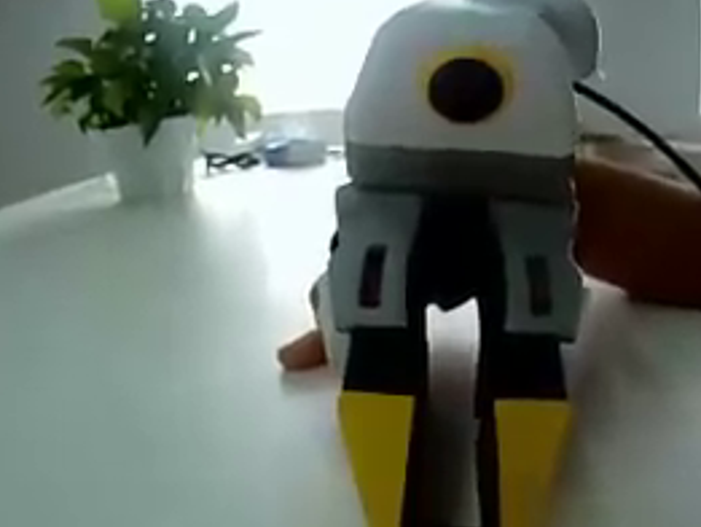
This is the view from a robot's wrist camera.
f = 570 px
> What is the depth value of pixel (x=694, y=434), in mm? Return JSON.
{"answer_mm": 179}
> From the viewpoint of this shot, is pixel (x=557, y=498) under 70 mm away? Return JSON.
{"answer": false}
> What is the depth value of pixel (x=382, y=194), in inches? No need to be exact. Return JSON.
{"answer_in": 8}
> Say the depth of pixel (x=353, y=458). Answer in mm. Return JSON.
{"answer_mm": 142}
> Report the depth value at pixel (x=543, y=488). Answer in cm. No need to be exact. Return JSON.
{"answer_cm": 13}
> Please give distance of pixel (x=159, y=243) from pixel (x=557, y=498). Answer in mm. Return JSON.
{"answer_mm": 477}
